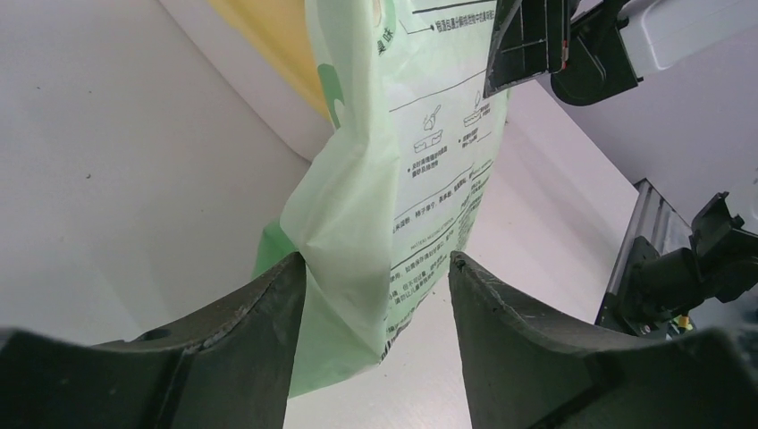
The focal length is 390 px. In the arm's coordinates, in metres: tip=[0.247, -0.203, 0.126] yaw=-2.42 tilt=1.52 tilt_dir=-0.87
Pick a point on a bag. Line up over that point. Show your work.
Bag: pixel (374, 221)
Where the gripper would land: (283, 349)
Offset right in the image ≈ -0.017 m, ignoring height (the point only appears right of the landing spot because of the viewpoint)
Offset up in the image ≈ -0.004 m
Image right, in the arm's axes = (cos(yaw), sin(yaw)) = (cos(-2.42), sin(-2.42)) = (-0.751, -0.661)
Image up, in the arm's axes = (-sin(yaw), cos(yaw)) = (0.661, -0.751)
Move = offset right * image right + offset up * image up = -0.017 * (-0.751, -0.661) + (-0.004) * (0.661, -0.751) = (0.010, 0.014) m
Goal = tip + move = (0.247, -0.203) + (0.010, 0.014) = (0.257, -0.189) m
Distance to move = sqrt(0.010^2 + 0.014^2) = 0.017 m
Lined up already (within 0.02 m)? 0.017 < 0.02, so yes
